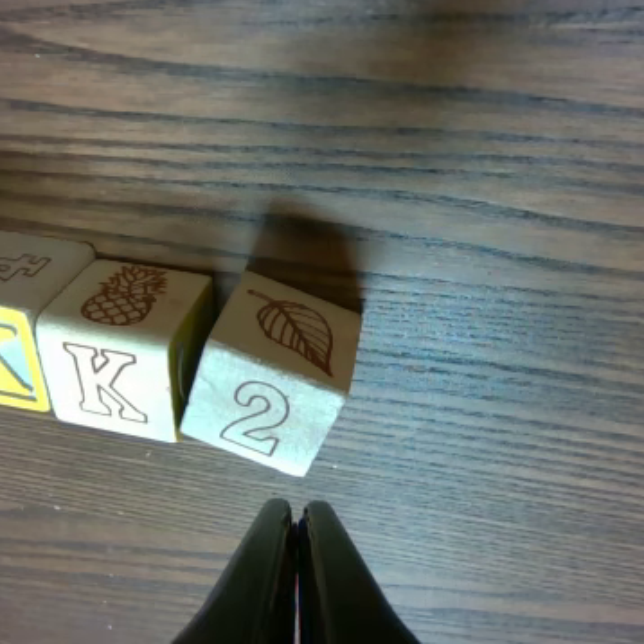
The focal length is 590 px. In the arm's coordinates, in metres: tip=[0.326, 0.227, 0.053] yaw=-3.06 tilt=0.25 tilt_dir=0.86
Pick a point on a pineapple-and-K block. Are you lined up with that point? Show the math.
Pineapple-and-K block: at (125, 322)
Spot straight below the gripper: (319, 410)
Offset right in the image ≈ -0.042 m
Offset up in the image ≈ 0.012 m
Image right, in the arm's axes = (cos(yaw), sin(yaw)) = (cos(-3.06), sin(-3.06)) = (-0.997, -0.082)
Image up, in the arm's axes = (-sin(yaw), cos(yaw)) = (0.082, -0.997)
Move = offset right * image right + offset up * image up = -0.042 * (-0.997, -0.082) + 0.012 * (0.082, -0.997) = (0.043, -0.009) m
Target = tip + move = (0.326, 0.227) + (0.043, -0.009) = (0.369, 0.218) m
Distance to move = sqrt(0.043^2 + (-0.009)^2) = 0.044 m
Lined up (within 0.02 m)? 0.044 >= 0.02, so no
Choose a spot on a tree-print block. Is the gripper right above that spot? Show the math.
Tree-print block: at (276, 366)
Spot straight below the gripper: (319, 410)
Offset right in the image ≈ -0.009 m
Offset up in the image ≈ 0.010 m
Image right, in the arm's axes = (cos(yaw), sin(yaw)) = (cos(-3.06), sin(-3.06)) = (-0.997, -0.082)
Image up, in the arm's axes = (-sin(yaw), cos(yaw)) = (0.082, -0.997)
Move = offset right * image right + offset up * image up = -0.009 * (-0.997, -0.082) + 0.010 * (0.082, -0.997) = (0.010, -0.009) m
Target = tip + move = (0.326, 0.227) + (0.010, -0.009) = (0.336, 0.218) m
Distance to move = sqrt(0.010^2 + (-0.009)^2) = 0.013 m
Lined up (within 0.02 m)? 0.013 < 0.02, so yes
